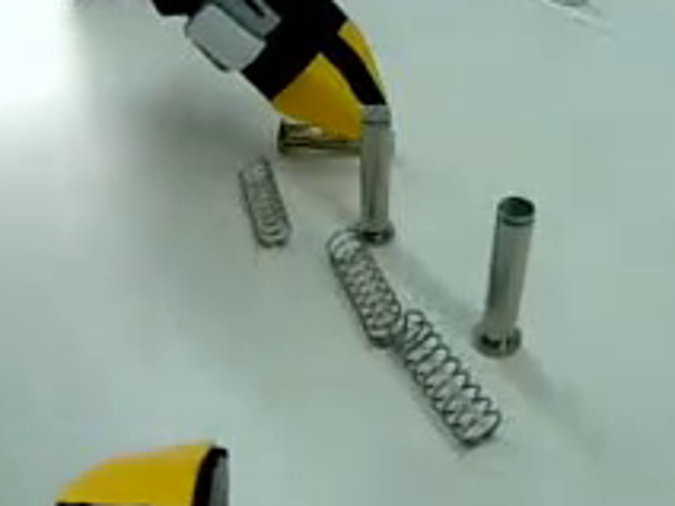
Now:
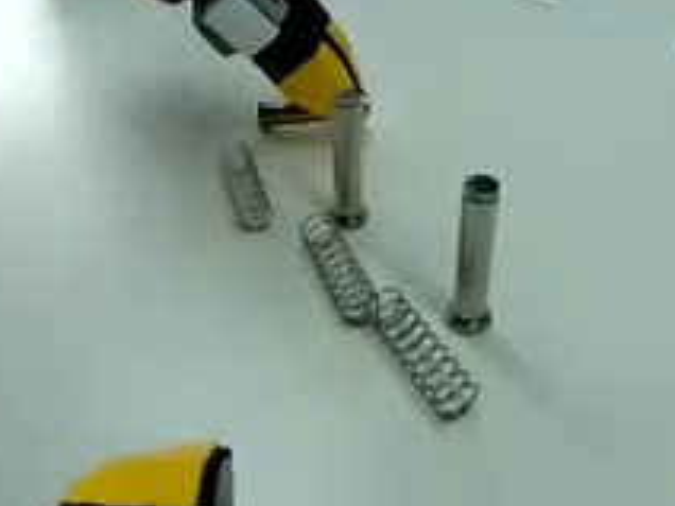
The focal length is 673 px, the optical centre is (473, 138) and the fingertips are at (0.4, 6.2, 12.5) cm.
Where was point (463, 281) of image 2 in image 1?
[493, 303]
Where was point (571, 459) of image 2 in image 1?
[595, 484]
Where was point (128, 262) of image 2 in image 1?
[148, 274]
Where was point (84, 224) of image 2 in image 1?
[103, 234]
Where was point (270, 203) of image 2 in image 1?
[289, 218]
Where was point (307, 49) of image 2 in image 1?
[298, 63]
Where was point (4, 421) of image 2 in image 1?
[20, 432]
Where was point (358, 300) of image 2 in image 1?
[384, 320]
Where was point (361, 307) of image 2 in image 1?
[387, 327]
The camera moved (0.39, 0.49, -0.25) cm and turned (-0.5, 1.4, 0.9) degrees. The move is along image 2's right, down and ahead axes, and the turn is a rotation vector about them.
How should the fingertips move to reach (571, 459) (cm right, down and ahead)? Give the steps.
Same point in image 1: (595, 484)
Lens distortion: too large to triangulate
Estimated depth ≈ 18.0 cm
Right of the camera ≈ 2.9 cm
Down from the camera ≈ 9.4 cm
Offset = (right, down, depth) - fingertips = (2.9, 9.4, 18.0) - (0.4, 6.2, 12.5) = (2.5, 3.2, 5.5) cm
Is that point where the fingertips would close? no
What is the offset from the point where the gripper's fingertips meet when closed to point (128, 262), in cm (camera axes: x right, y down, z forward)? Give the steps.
Same point in image 1: (148, 274)
Lens distortion: too large to triangulate
Estimated depth ≈ 23.7 cm
Right of the camera ≈ -13.6 cm
Down from the camera ≈ 4.9 cm
Offset = (right, down, depth) - fingertips = (-13.6, 4.9, 23.7) - (0.4, 6.2, 12.5) = (-14.0, -1.3, 11.2) cm
Is that point where the fingertips would close? no
